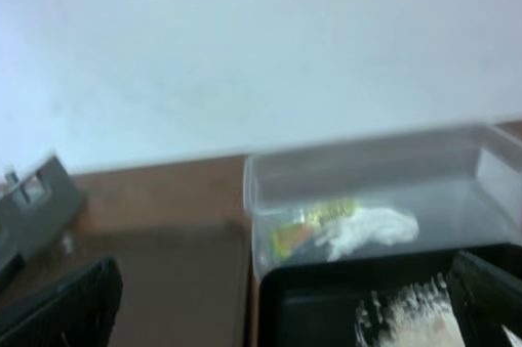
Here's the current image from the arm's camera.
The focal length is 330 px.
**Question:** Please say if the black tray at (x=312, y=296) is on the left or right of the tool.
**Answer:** right

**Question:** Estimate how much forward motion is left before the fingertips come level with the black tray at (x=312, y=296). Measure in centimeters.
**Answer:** 18.8 centimeters

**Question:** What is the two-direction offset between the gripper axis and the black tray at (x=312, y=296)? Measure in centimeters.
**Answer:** right: 3.5 centimeters; down: 20.4 centimeters

